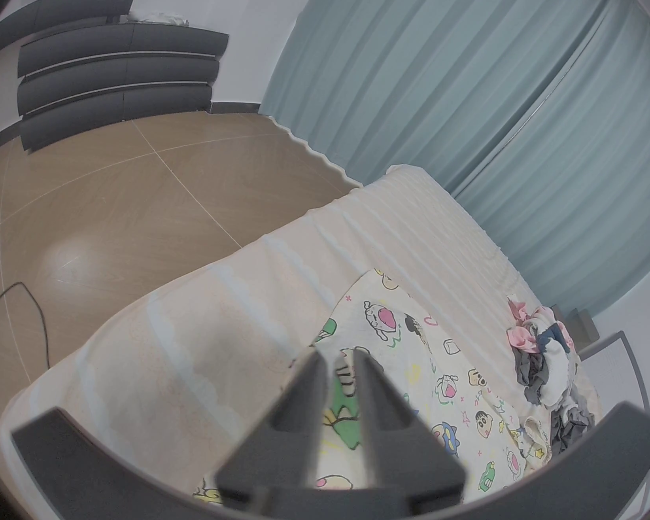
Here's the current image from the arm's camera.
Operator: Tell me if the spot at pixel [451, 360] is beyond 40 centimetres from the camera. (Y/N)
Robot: N
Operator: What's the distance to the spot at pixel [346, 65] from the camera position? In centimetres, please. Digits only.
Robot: 100.4
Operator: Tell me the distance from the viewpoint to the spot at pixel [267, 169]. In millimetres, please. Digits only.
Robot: 1071
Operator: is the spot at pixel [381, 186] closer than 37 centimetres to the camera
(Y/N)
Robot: N
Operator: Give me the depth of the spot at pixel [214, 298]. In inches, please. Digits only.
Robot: 7.0
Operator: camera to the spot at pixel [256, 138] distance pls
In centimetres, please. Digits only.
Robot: 123.2
